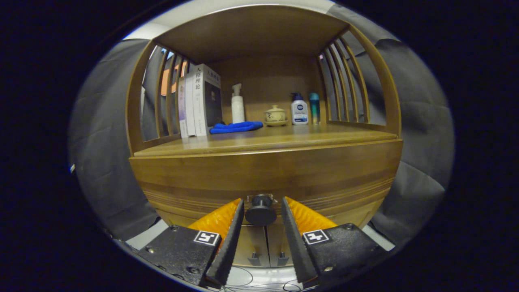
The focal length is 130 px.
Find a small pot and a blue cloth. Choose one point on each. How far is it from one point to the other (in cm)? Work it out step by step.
Small pot: at (274, 114), depth ≈ 41.4 cm
Blue cloth: at (247, 126), depth ≈ 36.4 cm
Offset across the image ≈ 9.7 cm
Depth offset = 41.4 - 36.4 = 5.0 cm
Distance = sqrt(offset across the image^2 + depth offset^2) = sqrt(9.7^2 + 5.0^2) = 10.9 cm
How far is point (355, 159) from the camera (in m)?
0.148
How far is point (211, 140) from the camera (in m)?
0.238
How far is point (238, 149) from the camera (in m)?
0.156
